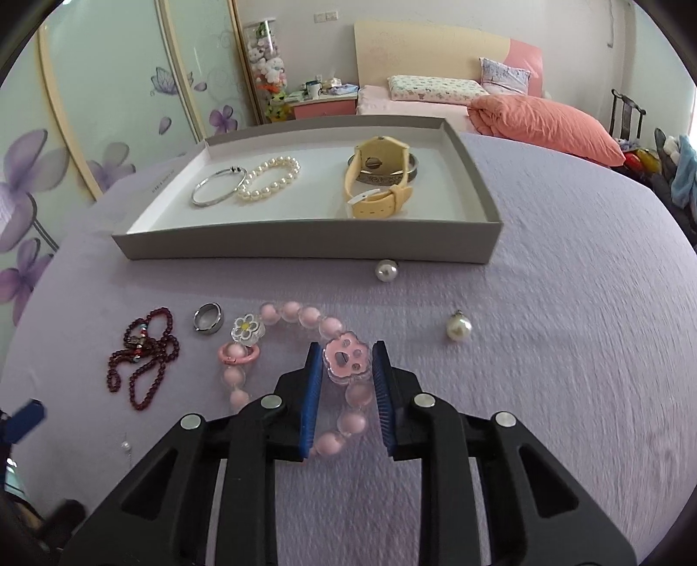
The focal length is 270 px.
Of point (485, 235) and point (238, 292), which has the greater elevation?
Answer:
Point (485, 235) is higher.
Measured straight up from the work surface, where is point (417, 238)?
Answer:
It's 2.3 centimetres up.
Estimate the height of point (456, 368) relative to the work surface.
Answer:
It's 0.0 centimetres up.
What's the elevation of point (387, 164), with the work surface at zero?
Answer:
Its height is 1.8 centimetres.
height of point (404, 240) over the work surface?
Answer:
It's 2.0 centimetres up.
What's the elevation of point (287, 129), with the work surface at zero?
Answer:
Its height is 2.3 centimetres.
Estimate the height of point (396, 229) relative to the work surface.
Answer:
Its height is 2.9 centimetres.
